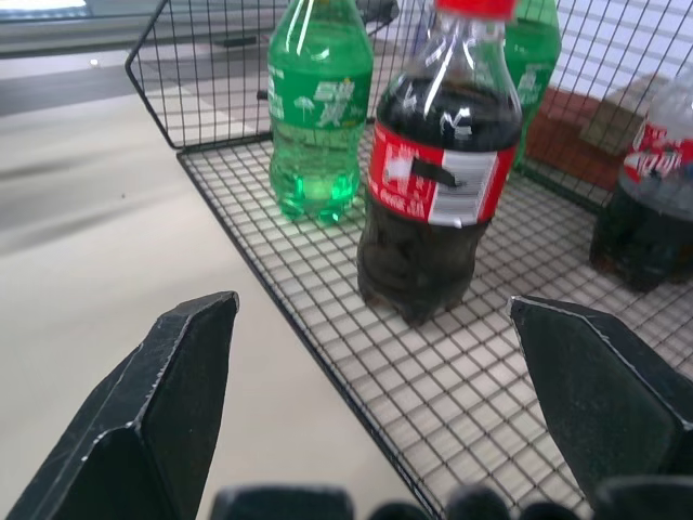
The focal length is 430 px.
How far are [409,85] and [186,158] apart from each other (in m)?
0.253

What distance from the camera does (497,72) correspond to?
0.174 meters

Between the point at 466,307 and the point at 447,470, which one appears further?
the point at 466,307

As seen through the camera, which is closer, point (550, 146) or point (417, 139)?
point (417, 139)

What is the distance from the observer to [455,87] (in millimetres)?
171

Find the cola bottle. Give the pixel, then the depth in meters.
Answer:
[439, 163], 0.177 meters

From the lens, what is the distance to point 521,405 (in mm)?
208

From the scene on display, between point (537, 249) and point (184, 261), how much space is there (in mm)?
242

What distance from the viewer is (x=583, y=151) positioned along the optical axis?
0.362 m

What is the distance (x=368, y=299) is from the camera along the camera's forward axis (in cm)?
24.1

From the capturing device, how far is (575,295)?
0.271 m

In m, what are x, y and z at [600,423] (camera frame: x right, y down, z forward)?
(0.044, 0.027, 0.071)

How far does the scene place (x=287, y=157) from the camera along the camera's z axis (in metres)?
0.272

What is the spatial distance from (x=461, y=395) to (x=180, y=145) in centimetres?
31.5

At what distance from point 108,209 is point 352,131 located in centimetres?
18.4

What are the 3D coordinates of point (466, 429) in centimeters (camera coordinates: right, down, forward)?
(5.7, 7.8, 19.6)

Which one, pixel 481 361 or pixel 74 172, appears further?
pixel 74 172

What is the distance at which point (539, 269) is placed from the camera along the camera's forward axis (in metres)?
0.288
